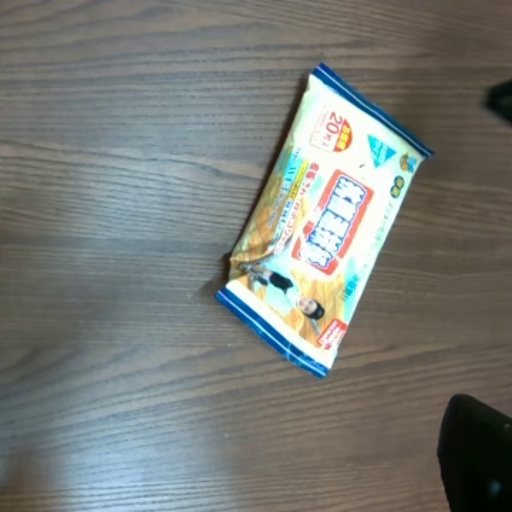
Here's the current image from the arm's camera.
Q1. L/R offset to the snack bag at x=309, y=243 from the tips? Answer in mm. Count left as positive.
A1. -106

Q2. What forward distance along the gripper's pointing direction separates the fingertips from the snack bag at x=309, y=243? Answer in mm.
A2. 301

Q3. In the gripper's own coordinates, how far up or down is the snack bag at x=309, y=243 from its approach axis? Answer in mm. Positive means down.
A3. 96

